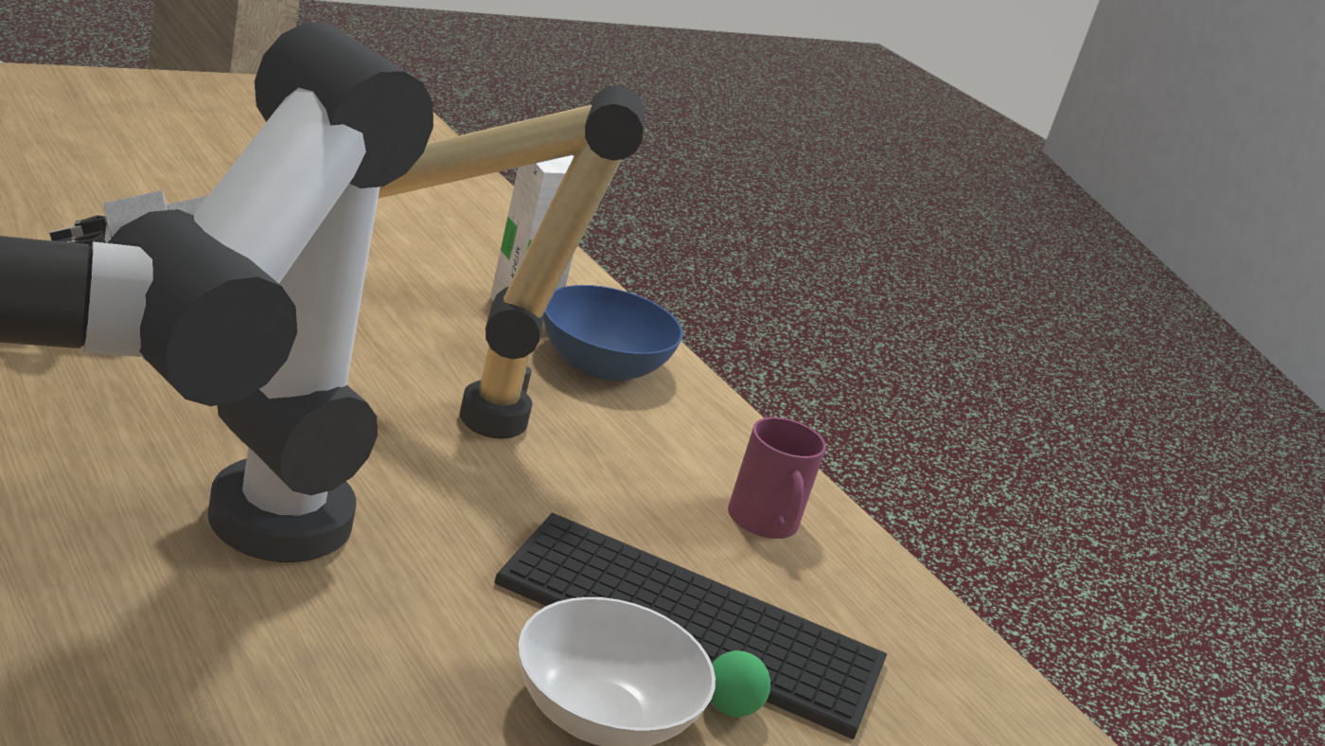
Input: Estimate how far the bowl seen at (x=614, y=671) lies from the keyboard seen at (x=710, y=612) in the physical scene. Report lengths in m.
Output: 0.13 m.
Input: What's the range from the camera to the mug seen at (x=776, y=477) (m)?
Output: 1.57 m.
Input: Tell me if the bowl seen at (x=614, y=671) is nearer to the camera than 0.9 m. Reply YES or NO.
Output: NO.
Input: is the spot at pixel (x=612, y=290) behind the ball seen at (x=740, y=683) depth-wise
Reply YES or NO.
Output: YES.
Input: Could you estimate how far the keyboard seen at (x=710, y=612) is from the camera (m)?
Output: 1.43 m.
